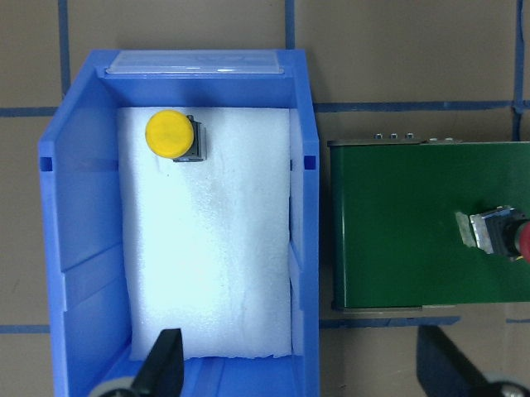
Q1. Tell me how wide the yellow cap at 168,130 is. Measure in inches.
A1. 1.4 inches.

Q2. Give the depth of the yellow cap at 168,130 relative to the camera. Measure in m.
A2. 0.300 metres.

